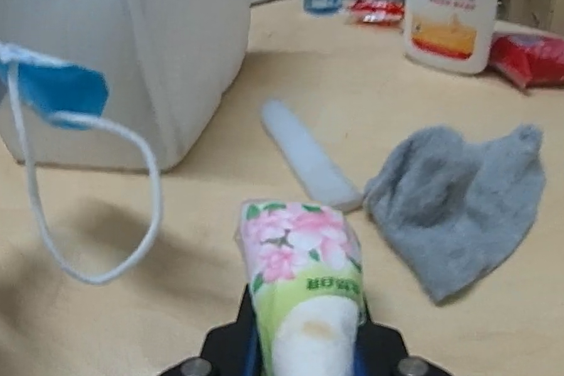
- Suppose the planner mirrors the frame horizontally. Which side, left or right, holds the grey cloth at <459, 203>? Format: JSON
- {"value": "left"}
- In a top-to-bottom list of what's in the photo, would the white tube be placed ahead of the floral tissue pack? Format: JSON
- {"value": "yes"}
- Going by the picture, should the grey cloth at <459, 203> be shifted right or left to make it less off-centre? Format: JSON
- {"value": "left"}
